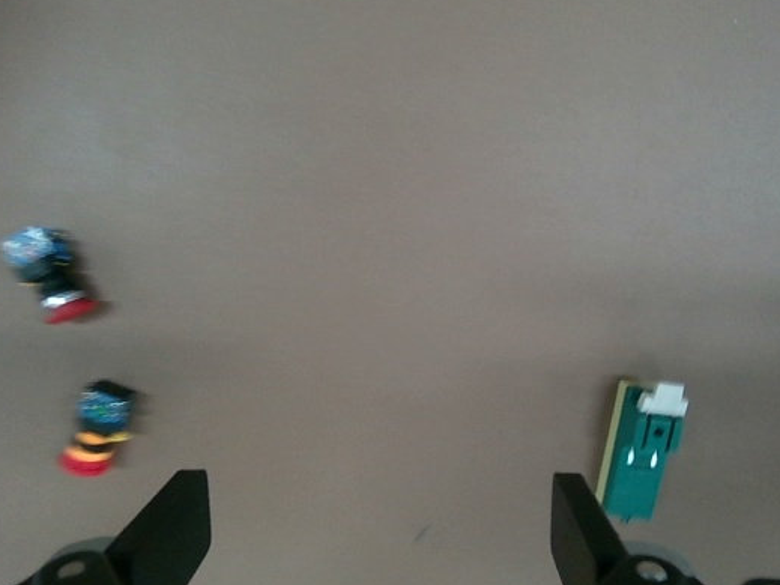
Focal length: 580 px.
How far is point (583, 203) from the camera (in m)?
0.51
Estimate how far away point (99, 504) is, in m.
0.53
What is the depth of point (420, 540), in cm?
54.8
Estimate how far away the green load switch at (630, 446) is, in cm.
48.5
